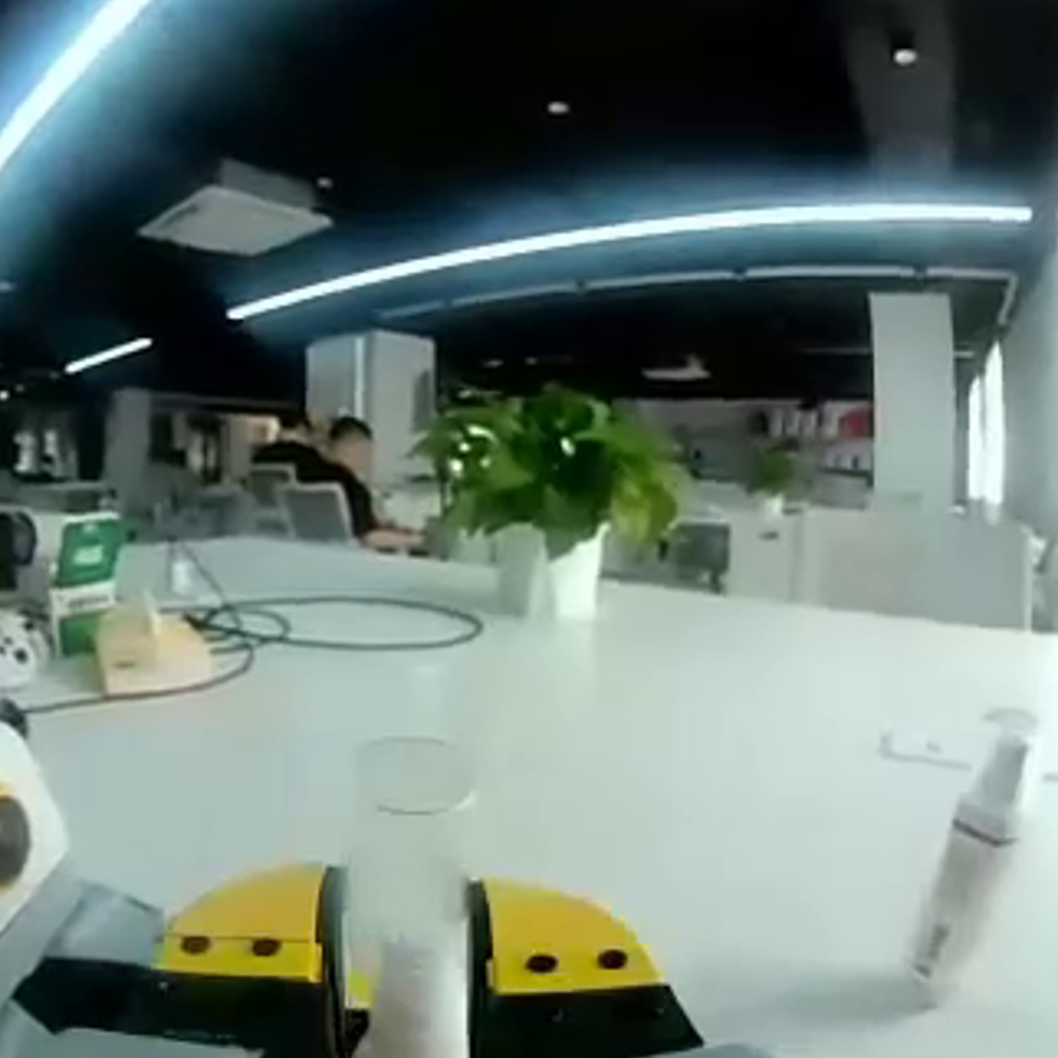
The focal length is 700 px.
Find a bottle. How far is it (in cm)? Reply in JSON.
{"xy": [987, 816], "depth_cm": 17.9}
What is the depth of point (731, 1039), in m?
0.194
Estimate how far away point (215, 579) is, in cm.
117.5
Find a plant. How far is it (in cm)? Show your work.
Pixel: (556, 464)
Opposite edges: (541, 393), (562, 553)
Size in pixels = sqrt((562 - 541)^2 + (553 - 393)^2) = 161 px
Real size ≈ 20.9 cm
Depth = focal length * real size / size in pixels = 700 * 20.9 / 161 = 90.9 cm
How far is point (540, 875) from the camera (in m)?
0.326
